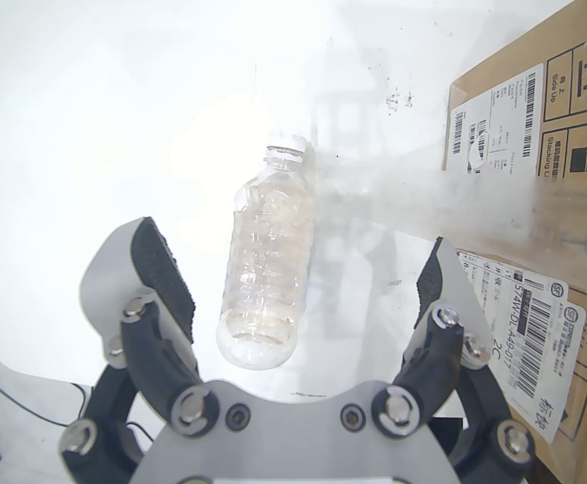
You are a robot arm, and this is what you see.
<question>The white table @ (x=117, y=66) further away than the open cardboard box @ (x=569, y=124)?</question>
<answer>yes</answer>
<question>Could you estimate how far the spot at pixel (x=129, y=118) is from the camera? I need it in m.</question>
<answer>0.229 metres</answer>
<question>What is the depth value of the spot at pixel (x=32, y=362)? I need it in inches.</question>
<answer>11.0 inches</answer>
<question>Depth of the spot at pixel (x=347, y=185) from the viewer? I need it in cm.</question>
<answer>23.9 centimetres</answer>
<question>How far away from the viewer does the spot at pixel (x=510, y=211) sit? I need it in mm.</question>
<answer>152 millimetres</answer>
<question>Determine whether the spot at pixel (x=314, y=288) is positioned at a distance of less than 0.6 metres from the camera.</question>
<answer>yes</answer>
